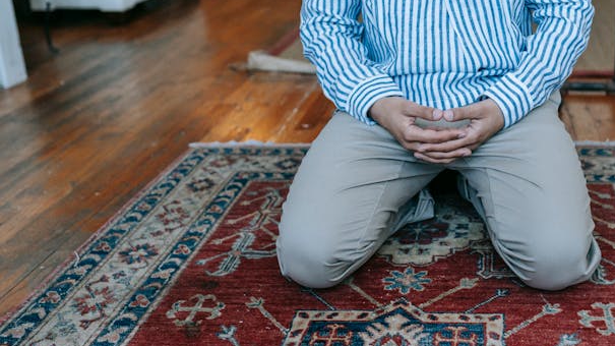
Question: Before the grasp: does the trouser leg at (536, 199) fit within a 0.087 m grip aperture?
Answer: Nope.

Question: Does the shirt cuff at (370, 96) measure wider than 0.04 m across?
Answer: Yep.

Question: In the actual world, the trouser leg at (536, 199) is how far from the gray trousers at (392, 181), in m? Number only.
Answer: 0.26

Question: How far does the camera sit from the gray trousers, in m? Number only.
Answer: 2.09

